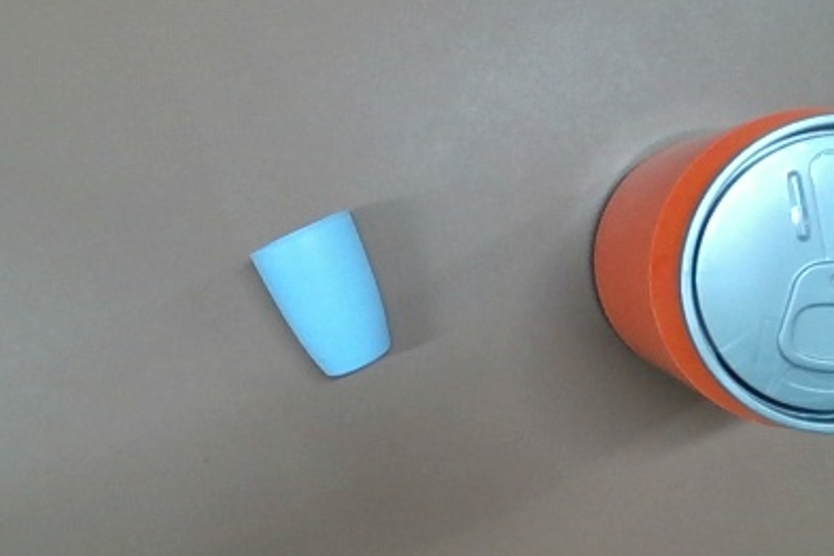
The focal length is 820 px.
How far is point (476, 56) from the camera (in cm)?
60.8
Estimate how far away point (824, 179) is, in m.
0.415
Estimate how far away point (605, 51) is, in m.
0.605
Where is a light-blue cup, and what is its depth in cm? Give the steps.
Position in the image: (317, 272)
Opposite edges: (297, 229), (365, 364)
Size in pixels = √((365 - 297)² + (364 - 229)²) = 151 px
Actual size ≈ 10.8 cm
Depth = focal length × actual size / size in pixels = 820 × 10.8 / 151 = 58.6 cm
